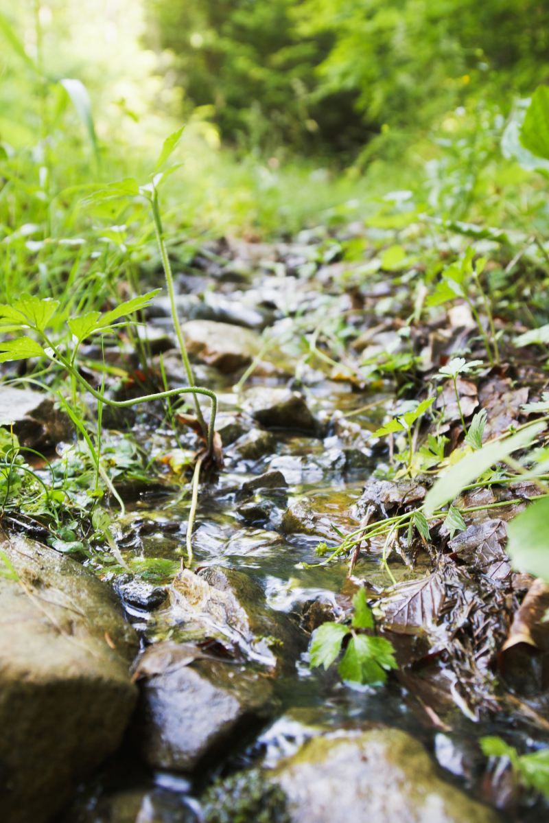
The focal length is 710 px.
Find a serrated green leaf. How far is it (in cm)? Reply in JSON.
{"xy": [367, 660], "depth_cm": 49.2}
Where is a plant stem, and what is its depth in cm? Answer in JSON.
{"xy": [173, 301], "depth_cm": 71.5}
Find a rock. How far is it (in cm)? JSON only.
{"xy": [195, 708], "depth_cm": 46.7}
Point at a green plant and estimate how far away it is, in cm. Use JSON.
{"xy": [464, 292], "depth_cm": 81.1}
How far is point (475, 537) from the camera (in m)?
0.59
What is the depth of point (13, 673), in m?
0.43
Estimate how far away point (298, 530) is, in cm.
67.4
